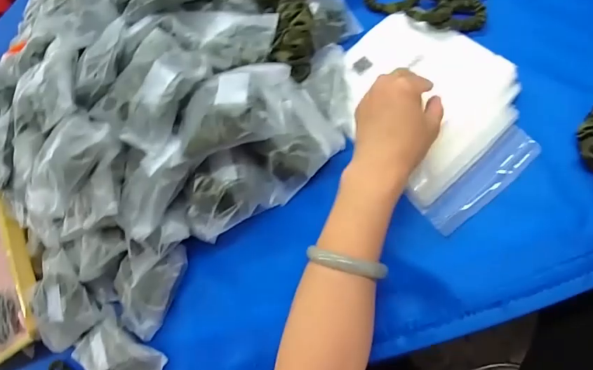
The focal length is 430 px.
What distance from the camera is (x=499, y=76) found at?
1.404ft

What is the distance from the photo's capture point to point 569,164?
37.0cm

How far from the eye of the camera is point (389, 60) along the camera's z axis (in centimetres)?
49.9

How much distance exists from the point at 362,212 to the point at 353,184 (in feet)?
0.08

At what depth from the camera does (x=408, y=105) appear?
0.36 metres

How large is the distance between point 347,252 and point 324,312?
0.05 meters

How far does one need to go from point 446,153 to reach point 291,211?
0.583 ft

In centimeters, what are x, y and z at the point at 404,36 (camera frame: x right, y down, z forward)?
(13.1, -18.9, 50.7)

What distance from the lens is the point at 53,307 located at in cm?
49.7

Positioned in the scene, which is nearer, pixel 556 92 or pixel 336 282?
pixel 336 282

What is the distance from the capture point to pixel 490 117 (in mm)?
414

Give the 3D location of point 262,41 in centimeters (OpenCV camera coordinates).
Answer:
(-4.2, -17.0, 49.2)

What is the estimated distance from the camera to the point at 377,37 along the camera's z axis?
52.0cm

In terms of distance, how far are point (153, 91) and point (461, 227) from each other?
346mm

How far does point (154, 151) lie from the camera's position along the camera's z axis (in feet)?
1.46

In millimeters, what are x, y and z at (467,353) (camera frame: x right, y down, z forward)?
(441, 435, 995)

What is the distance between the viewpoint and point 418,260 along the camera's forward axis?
15.92 inches

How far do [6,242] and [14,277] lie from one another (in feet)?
0.19

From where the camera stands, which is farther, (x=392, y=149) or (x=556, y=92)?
(x=556, y=92)

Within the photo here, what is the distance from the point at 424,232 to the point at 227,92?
9.56 inches
